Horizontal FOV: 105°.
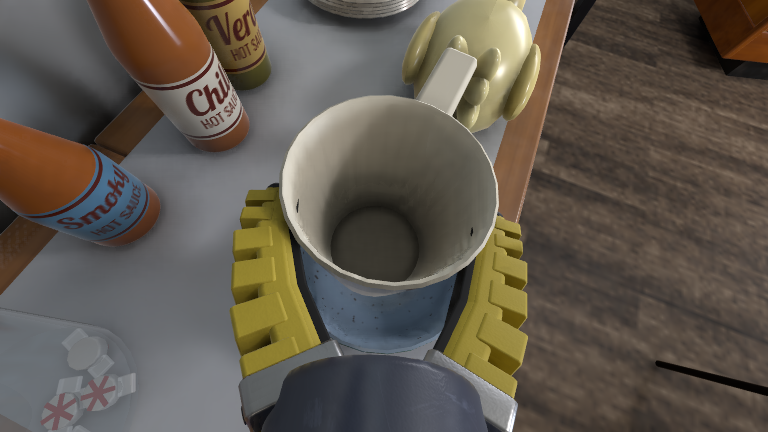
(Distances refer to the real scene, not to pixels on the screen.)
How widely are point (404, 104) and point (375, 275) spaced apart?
98mm

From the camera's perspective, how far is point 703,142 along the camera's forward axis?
55.48 inches

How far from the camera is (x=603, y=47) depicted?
161.9 cm

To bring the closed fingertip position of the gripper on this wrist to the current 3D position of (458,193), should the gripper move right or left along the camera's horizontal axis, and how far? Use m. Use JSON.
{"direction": "right", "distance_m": 0.034}

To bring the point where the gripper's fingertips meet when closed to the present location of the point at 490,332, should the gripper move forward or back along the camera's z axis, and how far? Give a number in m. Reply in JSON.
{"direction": "back", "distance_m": 0.042}

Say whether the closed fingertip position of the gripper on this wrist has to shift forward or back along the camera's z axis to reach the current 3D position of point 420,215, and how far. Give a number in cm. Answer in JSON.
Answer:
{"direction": "forward", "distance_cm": 5.5}

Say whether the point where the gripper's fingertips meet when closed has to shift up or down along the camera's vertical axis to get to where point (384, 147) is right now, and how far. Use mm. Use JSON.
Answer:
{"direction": "up", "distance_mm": 41}

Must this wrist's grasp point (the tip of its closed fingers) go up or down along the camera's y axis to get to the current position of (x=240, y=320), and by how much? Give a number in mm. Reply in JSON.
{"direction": "down", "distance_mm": 19}

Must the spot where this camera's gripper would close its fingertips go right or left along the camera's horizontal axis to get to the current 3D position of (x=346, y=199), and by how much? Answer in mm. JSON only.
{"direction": "left", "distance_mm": 22}

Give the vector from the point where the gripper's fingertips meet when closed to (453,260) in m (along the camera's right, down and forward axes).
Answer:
(0.026, 0.010, -0.012)

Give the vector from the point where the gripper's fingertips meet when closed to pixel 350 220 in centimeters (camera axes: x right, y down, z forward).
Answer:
(-2.1, -0.4, 6.7)

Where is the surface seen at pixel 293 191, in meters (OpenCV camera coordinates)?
(-0.034, -0.009, 0.112)

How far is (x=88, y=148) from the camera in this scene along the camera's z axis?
0.687ft

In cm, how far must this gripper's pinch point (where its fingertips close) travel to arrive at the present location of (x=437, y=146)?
4.7

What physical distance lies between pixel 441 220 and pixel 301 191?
0.073 m

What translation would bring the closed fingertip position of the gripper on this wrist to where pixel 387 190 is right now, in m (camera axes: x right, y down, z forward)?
(0.002, -0.022, 0.057)

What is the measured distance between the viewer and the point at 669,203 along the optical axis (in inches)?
50.04

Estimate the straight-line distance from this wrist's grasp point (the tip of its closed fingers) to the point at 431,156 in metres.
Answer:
0.046

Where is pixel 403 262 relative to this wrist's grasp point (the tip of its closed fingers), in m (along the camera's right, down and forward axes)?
(0.012, 0.022, 0.060)

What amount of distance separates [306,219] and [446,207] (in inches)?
2.68
